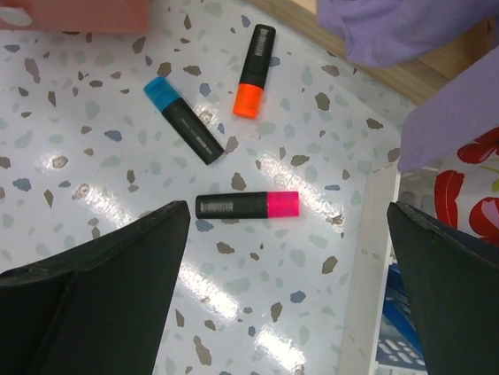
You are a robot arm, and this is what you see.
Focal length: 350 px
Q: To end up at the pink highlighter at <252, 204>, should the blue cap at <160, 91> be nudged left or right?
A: Right
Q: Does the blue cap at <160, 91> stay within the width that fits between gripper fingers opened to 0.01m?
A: No
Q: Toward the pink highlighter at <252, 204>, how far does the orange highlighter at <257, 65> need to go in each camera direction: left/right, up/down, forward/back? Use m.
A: Left: 0.00m / down: 0.15m / back: 0.02m
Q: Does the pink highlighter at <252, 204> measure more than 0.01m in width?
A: Yes
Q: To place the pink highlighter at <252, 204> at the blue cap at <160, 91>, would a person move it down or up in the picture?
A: Up
